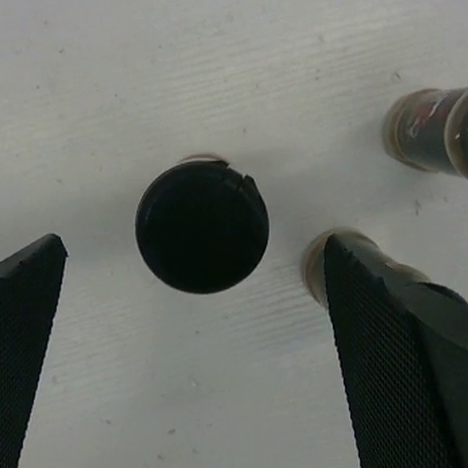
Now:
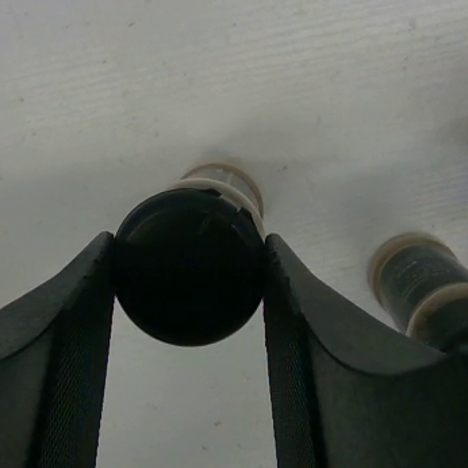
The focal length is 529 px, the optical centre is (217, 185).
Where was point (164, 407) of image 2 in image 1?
[118, 421]
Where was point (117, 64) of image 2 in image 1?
[49, 89]
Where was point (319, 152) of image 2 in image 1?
[247, 160]
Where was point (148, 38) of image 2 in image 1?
[78, 63]
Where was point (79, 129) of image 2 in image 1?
[16, 153]
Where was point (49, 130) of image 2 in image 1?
out of view
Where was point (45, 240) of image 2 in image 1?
out of view
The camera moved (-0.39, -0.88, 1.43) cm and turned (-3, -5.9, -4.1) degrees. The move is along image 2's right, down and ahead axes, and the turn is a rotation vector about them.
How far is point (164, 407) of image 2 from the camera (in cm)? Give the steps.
Match in image 1: (118, 421)
Lens distortion: small
Without the rotation = (118, 421) rotated by (3, 5.9, 4.1) degrees = (160, 380)
Disparity in y = 380 − 407 = -27 px
Pixels from centre = 380 − 185 = 195 px
Depth = (focal length × move down − pixels from centre × move ahead) ÷ disparity = (529 × (-0.88) − 195 × 1.43) ÷ (-27) = (-465.52 − 278.85) ÷ (-27) = -744.37 ÷ (-27) = 27.6 cm
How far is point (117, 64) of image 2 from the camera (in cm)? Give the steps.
Match in image 1: (49, 89)
Lens distortion: small
Without the rotation = (49, 89) rotated by (3, 5.9, 4.1) degrees = (114, 53)
Disparity in y = 53 − 64 = -11 px
Pixels from centre = 53 − 185 = -132 px
Depth = (focal length × move down − pixels from centre × move ahead) ÷ disparity = (529 × (-0.88) − (-132) × 1.43) ÷ (-11) = (-465.52 − (-188.76)) ÷ (-11) = -276.76 ÷ (-11) = 25.2 cm
